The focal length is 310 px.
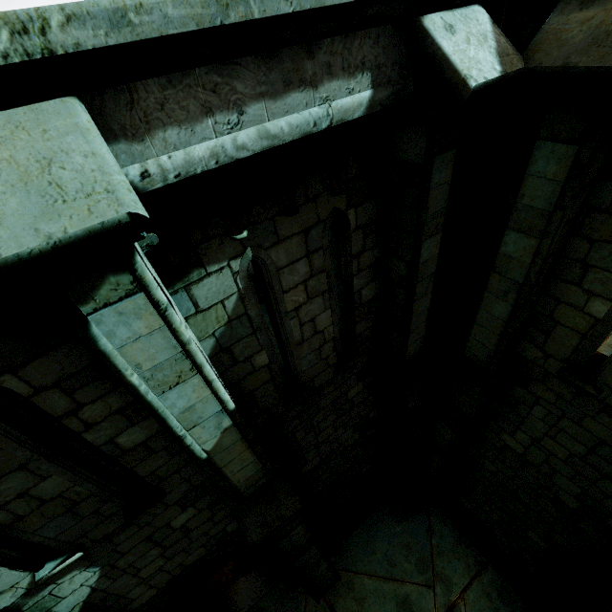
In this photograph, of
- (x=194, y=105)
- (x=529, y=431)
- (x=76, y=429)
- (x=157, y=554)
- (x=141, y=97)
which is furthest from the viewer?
(x=529, y=431)

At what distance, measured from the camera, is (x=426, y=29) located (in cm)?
223

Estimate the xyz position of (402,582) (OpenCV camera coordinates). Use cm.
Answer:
(233, 672, 743)

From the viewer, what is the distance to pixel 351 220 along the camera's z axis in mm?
3338

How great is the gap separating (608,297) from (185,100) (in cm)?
449

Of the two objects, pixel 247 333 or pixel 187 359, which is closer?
pixel 187 359

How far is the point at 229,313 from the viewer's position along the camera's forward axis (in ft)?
9.93

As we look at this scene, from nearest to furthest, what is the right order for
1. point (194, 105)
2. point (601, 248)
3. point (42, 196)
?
point (42, 196), point (194, 105), point (601, 248)

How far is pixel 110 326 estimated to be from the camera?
1957 mm

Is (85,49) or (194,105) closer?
(85,49)

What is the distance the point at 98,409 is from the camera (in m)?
2.75

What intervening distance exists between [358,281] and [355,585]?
802 centimetres

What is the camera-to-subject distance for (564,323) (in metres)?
3.91

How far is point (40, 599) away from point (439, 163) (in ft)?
21.5

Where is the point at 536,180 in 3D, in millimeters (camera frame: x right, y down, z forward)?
(2267, -1234, 3004)

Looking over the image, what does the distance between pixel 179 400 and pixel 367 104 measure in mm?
2880

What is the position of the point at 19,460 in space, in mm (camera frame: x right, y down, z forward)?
(-2402, 1295, 2566)

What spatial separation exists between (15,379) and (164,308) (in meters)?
1.28

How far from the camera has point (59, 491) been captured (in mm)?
2973

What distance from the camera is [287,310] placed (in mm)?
3488

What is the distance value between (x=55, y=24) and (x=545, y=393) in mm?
6270

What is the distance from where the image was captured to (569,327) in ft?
12.8

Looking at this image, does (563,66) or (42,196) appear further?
(563,66)
